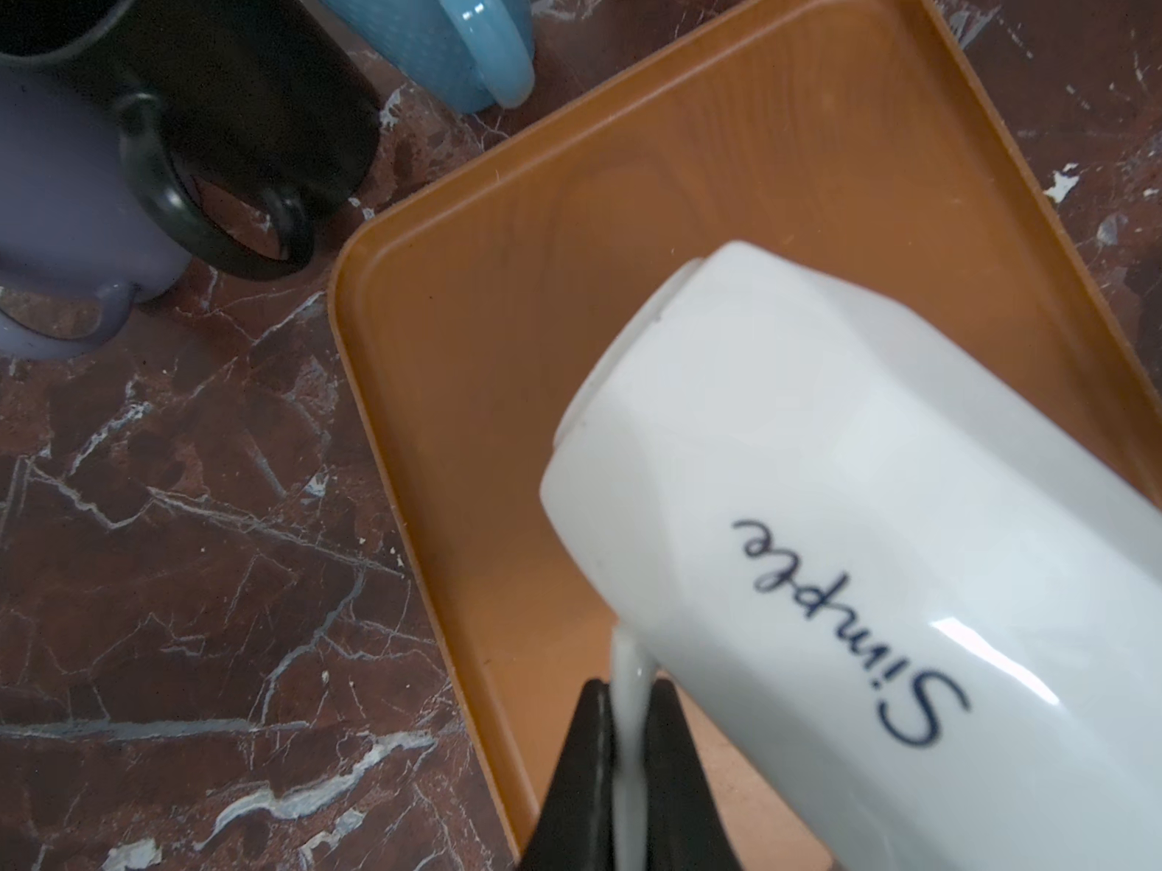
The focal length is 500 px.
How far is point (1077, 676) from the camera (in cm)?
6.1
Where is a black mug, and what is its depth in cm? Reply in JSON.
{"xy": [224, 83], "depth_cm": 16.8}
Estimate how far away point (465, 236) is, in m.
0.222
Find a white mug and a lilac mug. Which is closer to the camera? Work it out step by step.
White mug: at (1005, 681), depth: about 6.1 cm
Lilac mug: at (82, 249), depth: about 20.4 cm
Compare the depths: 6.1 < 20.4
Answer: white mug
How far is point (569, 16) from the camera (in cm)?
22.5
